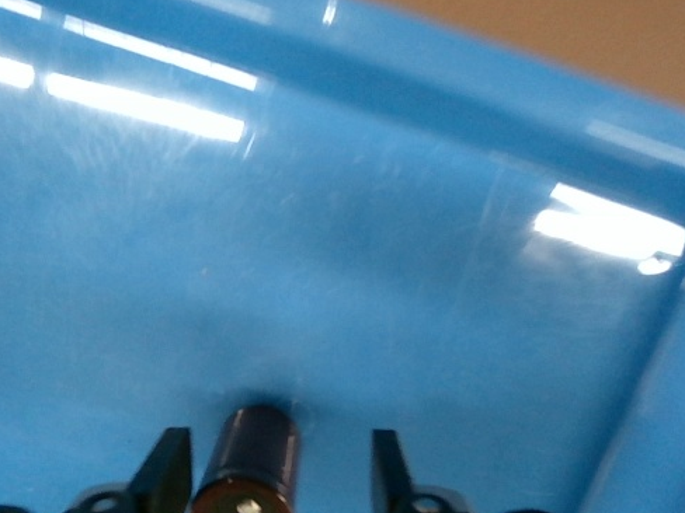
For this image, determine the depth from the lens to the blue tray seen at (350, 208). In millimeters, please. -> 181 mm
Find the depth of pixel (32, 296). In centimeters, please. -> 18.3 cm
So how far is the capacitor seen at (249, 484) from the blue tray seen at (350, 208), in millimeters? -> 90 mm
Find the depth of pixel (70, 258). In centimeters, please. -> 18.1 cm
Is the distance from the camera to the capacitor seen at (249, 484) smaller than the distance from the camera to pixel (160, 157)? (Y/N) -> Y
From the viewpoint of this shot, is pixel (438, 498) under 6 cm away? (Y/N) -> N
